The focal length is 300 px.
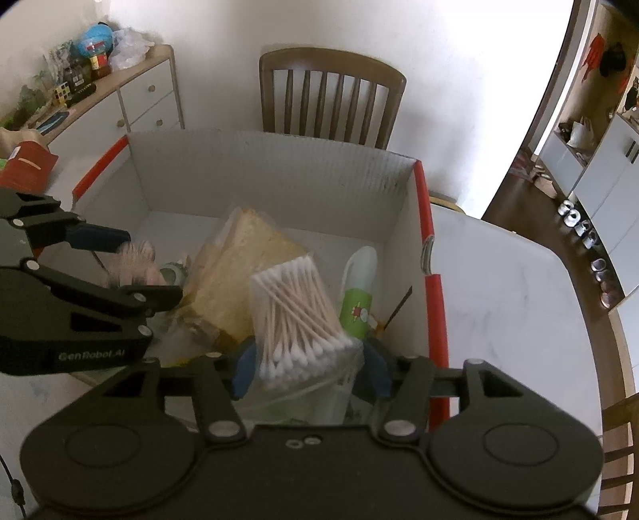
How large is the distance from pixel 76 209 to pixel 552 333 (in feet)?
1.609

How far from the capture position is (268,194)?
27.0 cm

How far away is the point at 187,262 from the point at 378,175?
193mm

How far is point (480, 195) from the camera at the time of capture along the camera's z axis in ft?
3.522

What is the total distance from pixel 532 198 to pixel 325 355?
2.380m

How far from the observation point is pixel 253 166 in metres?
0.247

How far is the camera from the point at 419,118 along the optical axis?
86.9 centimetres

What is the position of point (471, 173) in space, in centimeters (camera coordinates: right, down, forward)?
(61.6, -38.5, 100.1)

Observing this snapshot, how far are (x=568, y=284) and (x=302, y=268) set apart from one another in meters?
0.385

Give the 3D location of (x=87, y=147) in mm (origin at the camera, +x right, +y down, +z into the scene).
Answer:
(-573, -314, 537)

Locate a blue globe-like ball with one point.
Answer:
(95, 38)

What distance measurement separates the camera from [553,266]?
1.025ft

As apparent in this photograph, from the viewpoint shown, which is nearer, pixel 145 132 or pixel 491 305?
pixel 145 132

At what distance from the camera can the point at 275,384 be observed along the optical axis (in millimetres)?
127

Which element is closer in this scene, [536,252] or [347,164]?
[347,164]

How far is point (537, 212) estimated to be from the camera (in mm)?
1655

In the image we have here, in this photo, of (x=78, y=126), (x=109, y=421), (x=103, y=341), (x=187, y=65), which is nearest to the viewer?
(x=109, y=421)

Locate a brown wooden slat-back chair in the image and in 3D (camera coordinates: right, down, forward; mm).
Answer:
[333,61], at (58, -639, 738)

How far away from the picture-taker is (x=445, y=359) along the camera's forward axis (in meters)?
0.125
